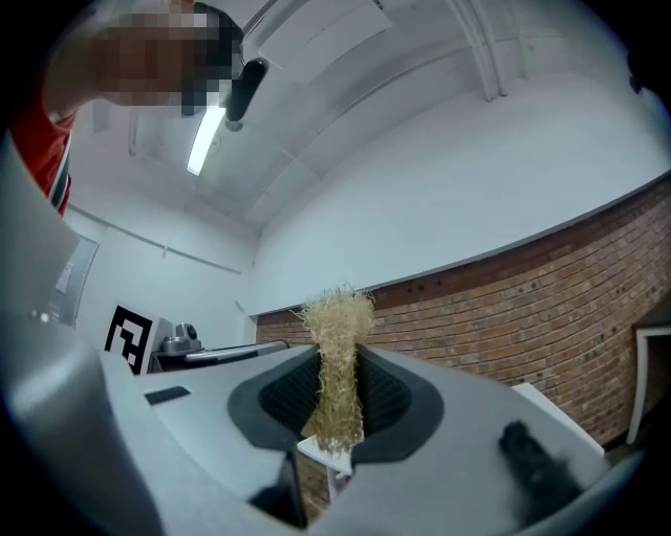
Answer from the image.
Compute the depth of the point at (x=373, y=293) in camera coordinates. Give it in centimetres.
About 119.3 centimetres from the camera.
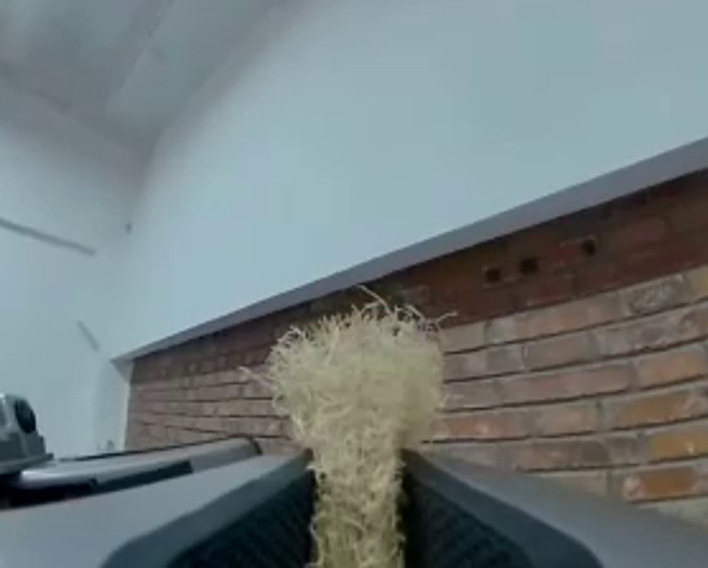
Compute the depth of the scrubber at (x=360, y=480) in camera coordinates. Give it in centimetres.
About 10.2 centimetres from the camera.
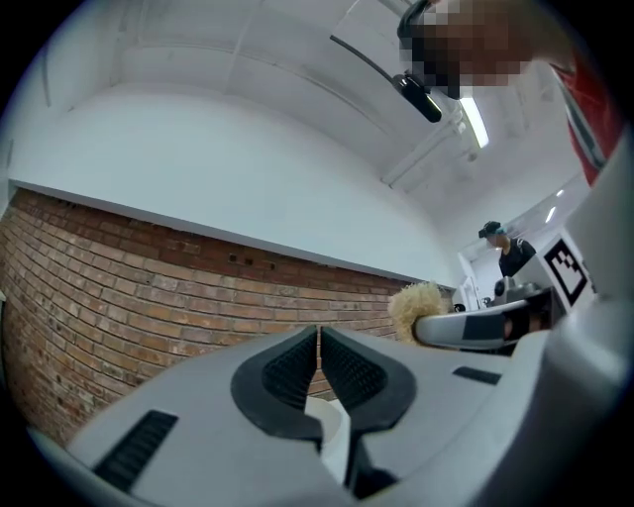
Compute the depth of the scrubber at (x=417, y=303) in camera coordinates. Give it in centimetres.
About 11.6 centimetres from the camera.
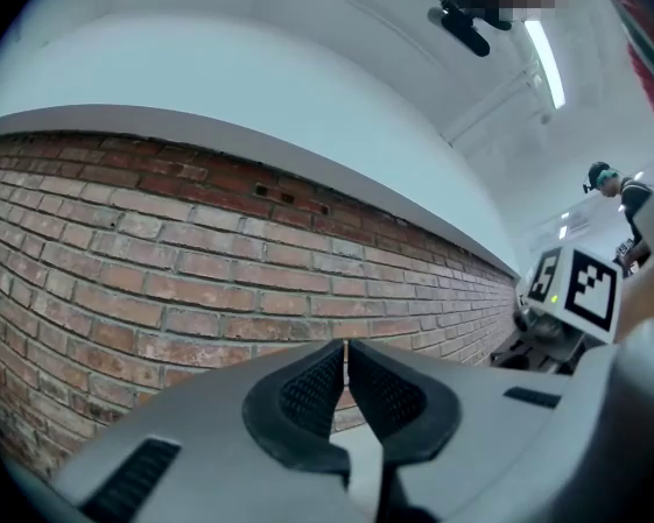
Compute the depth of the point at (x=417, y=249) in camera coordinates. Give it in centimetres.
About 72.1 centimetres from the camera.
